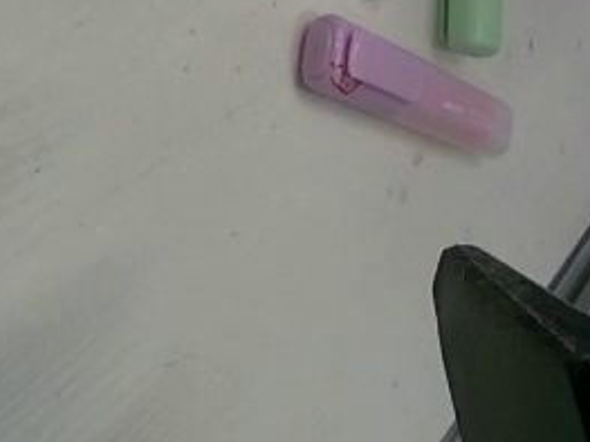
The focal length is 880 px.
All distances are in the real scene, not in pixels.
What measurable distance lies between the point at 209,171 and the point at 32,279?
6.1cm

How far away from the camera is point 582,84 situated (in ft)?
1.408

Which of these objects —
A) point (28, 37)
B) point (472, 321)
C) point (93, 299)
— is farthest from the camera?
point (93, 299)

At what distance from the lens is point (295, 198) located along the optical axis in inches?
10.63

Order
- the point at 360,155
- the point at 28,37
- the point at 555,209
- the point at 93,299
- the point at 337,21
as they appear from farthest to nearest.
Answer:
the point at 555,209 > the point at 360,155 > the point at 337,21 > the point at 93,299 > the point at 28,37

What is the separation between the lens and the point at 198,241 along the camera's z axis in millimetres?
240

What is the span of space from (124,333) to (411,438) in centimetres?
15.1

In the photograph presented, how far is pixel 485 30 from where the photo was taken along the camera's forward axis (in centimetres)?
32.0

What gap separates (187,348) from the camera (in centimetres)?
24.1

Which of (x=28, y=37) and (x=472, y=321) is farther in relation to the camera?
(x=28, y=37)

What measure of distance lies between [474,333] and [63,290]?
11.0 cm

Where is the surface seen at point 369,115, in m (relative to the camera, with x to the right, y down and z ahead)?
(0.024, -0.036, 0.296)

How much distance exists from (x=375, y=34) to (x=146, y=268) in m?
0.105

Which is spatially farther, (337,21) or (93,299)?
(337,21)

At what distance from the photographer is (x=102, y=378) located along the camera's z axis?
21.9cm

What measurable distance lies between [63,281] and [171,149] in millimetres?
46

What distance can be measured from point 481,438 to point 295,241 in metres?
0.147

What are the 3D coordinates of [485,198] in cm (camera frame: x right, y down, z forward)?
(7.7, -1.0, 36.5)

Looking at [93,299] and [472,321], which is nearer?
[472,321]

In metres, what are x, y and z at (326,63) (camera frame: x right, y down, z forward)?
(0.009, -0.046, 0.259)

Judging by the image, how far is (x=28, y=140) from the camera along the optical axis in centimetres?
19.5

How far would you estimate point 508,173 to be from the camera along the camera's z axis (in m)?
0.377

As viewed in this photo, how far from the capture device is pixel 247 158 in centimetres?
25.3
